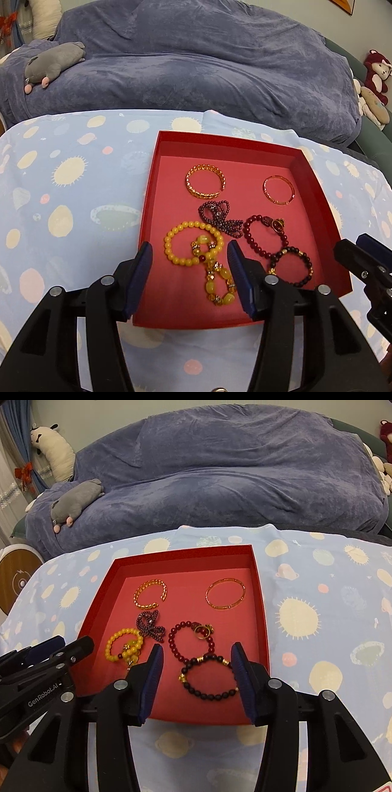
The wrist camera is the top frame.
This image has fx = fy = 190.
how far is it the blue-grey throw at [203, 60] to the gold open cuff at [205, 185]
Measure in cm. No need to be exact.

roughly 86 cm

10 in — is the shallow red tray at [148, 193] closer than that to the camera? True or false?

true

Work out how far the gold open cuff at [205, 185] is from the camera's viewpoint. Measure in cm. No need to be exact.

roughly 26 cm

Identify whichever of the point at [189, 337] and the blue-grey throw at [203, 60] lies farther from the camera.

the blue-grey throw at [203, 60]

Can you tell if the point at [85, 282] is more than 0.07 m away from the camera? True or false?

true

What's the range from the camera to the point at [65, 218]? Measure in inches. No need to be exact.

roughly 8 in

